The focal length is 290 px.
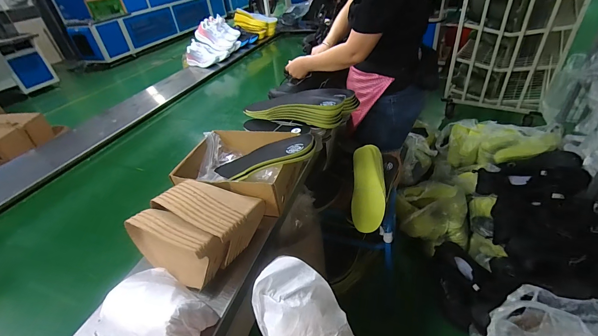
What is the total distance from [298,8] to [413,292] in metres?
1.971

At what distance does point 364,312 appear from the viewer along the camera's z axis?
1113 mm

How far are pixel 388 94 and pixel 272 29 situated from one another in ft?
4.196

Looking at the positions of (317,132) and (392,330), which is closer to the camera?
(317,132)

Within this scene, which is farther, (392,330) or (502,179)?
(502,179)

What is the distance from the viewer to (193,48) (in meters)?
1.542

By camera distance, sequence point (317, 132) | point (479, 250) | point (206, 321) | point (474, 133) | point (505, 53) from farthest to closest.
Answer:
point (505, 53) > point (474, 133) > point (479, 250) > point (317, 132) > point (206, 321)

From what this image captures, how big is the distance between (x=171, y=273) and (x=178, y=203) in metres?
0.138

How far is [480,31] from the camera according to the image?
177.9 cm

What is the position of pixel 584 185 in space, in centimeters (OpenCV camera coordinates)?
(111.7, 7.0, 111.5)

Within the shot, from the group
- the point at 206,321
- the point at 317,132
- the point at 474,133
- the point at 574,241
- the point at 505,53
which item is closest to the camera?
the point at 206,321

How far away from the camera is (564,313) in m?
0.654

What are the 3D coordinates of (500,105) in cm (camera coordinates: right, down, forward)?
(137.3, -42.4, 194.8)

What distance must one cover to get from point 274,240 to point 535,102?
197.4cm

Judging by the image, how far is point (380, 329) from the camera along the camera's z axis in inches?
42.76

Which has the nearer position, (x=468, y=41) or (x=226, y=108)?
(x=226, y=108)

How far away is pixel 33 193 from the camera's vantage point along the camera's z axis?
34.90 inches

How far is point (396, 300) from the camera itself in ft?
3.770

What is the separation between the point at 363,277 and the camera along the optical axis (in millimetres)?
1161

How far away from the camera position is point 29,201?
85.2 centimetres

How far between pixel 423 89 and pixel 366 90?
19.4 centimetres

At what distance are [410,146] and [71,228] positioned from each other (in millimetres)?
1466

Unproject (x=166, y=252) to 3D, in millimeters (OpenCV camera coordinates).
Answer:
(-262, 167, 565)
